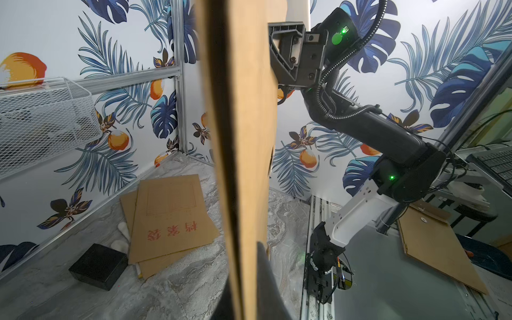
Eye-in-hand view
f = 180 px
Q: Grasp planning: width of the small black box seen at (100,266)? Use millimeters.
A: 110
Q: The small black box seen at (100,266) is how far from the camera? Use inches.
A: 18.0
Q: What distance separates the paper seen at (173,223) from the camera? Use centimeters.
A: 62.0
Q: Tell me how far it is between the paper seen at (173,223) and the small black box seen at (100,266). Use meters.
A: 0.203
